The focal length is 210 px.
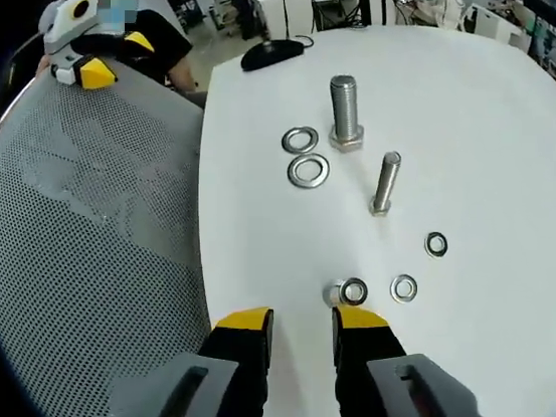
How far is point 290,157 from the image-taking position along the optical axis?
19.3 cm

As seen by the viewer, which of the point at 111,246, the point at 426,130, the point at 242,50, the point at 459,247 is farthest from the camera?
the point at 242,50

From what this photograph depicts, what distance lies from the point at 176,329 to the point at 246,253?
0.101m

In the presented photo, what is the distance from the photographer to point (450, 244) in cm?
11.6

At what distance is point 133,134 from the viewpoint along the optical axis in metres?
0.194

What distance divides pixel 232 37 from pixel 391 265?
4.248 m

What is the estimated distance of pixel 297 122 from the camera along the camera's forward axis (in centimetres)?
21.2

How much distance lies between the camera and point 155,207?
0.194 m

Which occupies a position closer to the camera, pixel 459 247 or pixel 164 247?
pixel 459 247

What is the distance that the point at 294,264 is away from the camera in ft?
0.488

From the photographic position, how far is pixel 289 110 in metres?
0.226

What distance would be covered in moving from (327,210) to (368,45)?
0.333 meters

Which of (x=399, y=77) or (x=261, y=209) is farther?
(x=399, y=77)

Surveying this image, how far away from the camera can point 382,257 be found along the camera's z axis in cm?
13.1

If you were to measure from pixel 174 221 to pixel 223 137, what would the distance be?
0.113 m

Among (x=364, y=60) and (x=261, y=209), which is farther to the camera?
(x=364, y=60)

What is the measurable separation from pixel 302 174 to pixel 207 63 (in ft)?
10.621

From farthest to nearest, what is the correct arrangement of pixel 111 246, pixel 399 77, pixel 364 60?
1. pixel 364 60
2. pixel 399 77
3. pixel 111 246

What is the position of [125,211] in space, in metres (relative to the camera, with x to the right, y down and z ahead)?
(-0.146, 0.001, 0.164)

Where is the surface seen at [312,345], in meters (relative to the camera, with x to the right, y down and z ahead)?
(0.022, 0.092, 0.120)

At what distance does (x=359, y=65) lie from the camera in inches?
9.40

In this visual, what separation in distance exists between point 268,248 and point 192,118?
23.9cm

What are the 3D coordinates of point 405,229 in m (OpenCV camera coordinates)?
(0.092, 0.015, 0.134)
